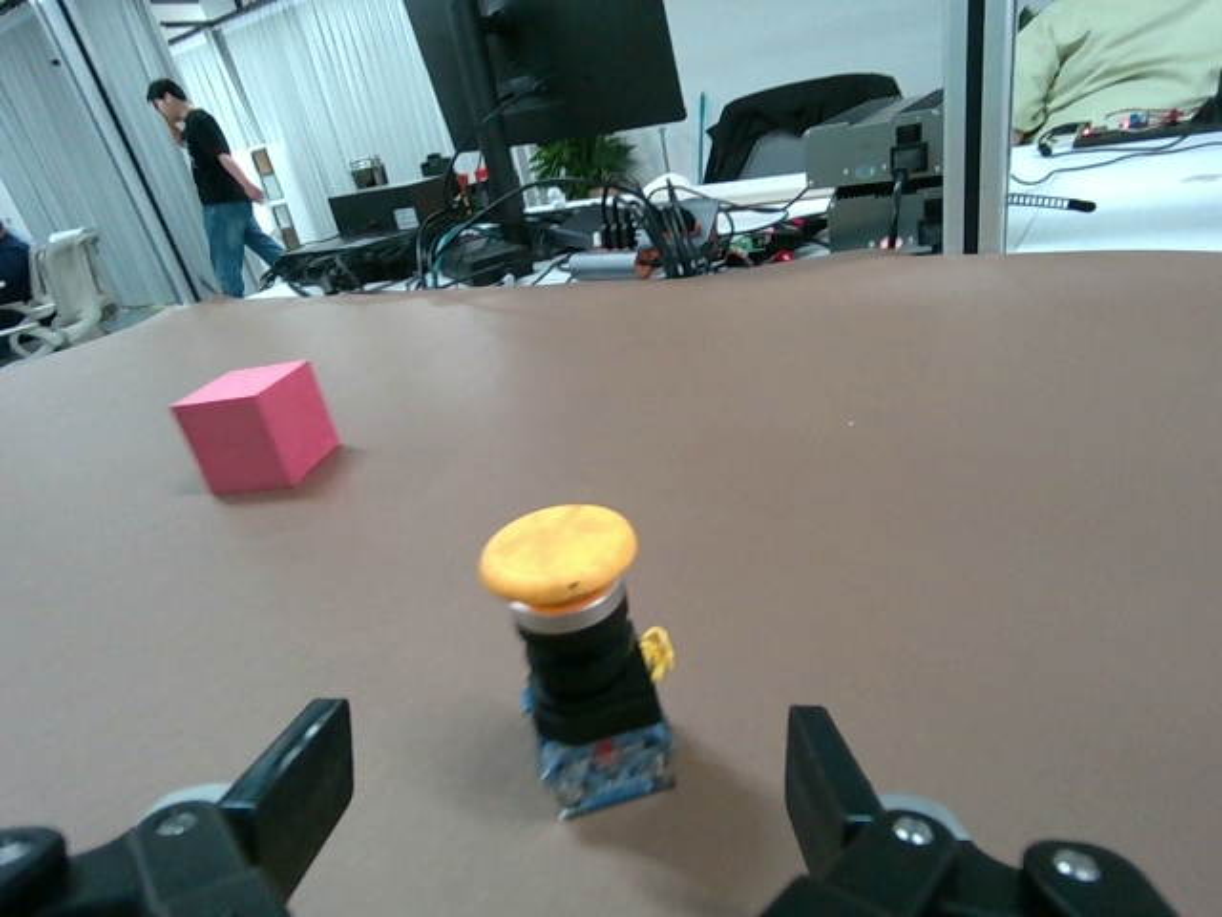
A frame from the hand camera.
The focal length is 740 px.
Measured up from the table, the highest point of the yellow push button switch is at 7.8 centimeters.
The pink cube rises 6.0 centimeters from the table.
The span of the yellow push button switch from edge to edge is 3.5 centimeters.
